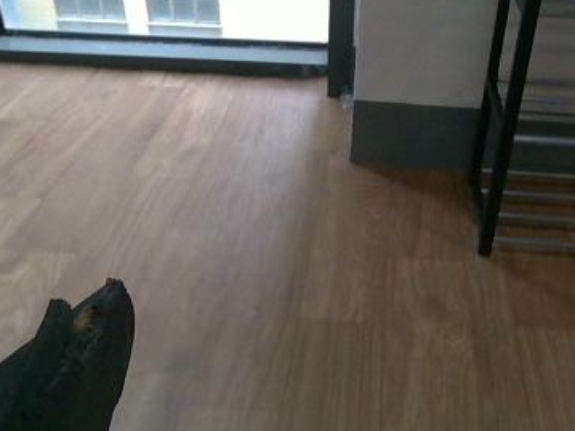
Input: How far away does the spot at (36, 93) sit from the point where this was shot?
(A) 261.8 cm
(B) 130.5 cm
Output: B
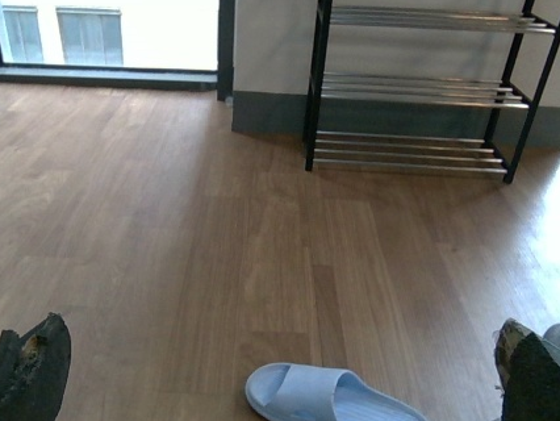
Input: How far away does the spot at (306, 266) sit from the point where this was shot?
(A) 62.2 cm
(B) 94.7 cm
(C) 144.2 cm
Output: B
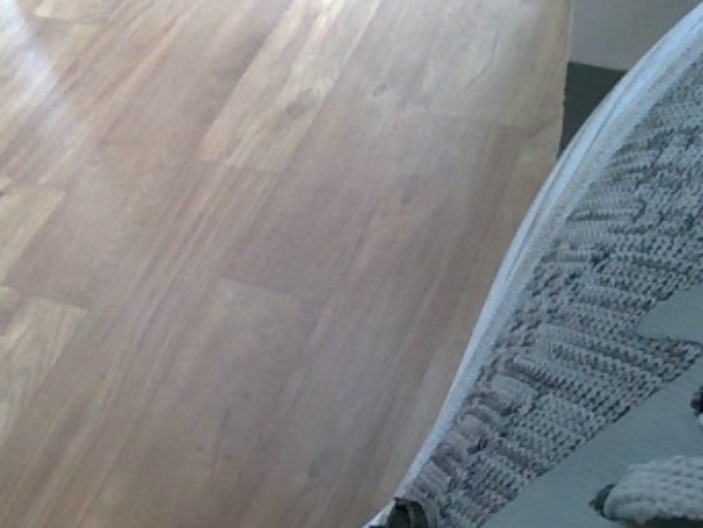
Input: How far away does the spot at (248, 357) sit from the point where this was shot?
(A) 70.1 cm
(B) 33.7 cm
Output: A
